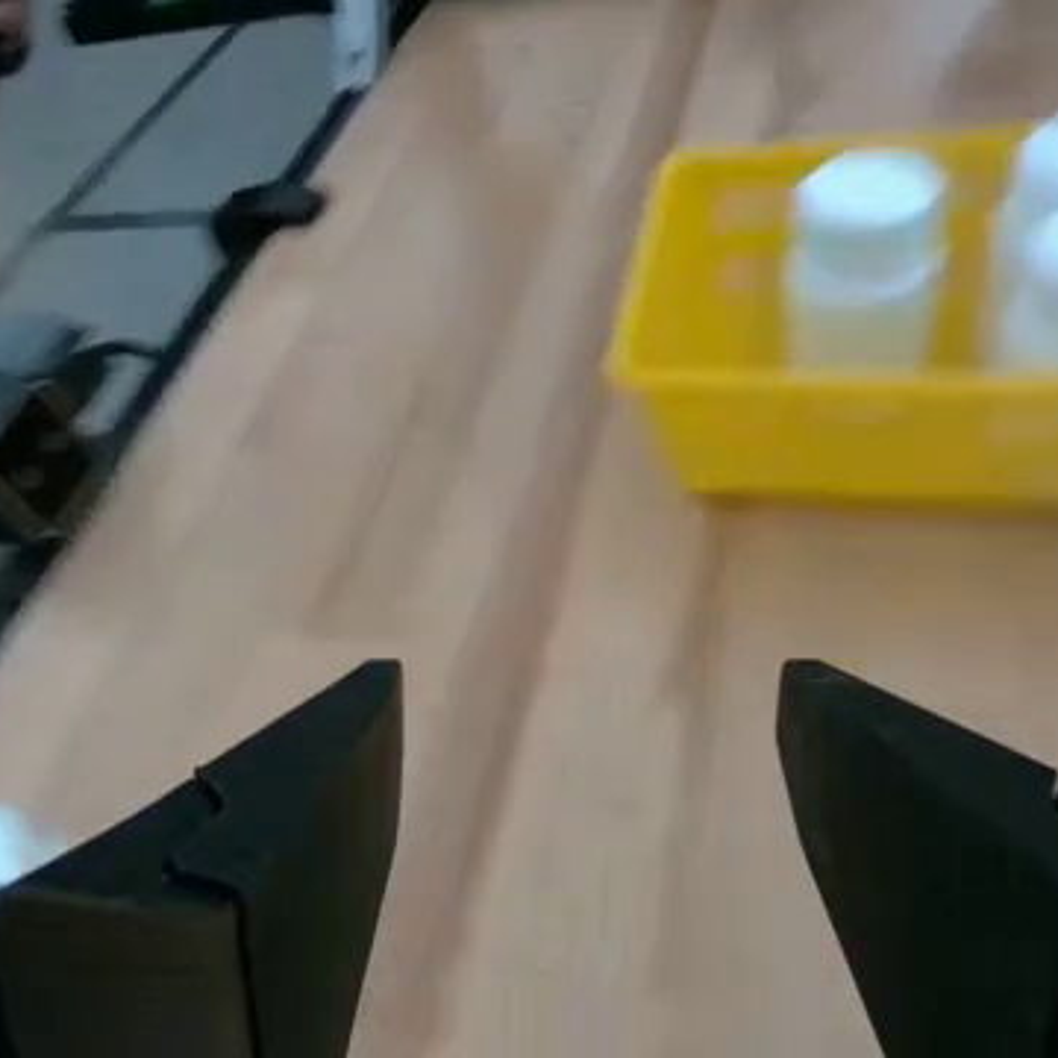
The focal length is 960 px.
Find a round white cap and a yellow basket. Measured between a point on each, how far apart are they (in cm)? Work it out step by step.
Round white cap: pixel (865, 204), depth ≈ 25.1 cm
Yellow basket: pixel (950, 430), depth ≈ 24.2 cm
Offset in the image plane ≈ 6.4 cm
Depth offset = 25.1 - 24.2 = 0.9 cm
Total distance = √(offset in the image plane² + depth offset²) = √(6.4² + 0.9²) = 6.5 cm
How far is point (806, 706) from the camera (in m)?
0.097
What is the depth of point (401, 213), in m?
0.441
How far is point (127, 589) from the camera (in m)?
0.327
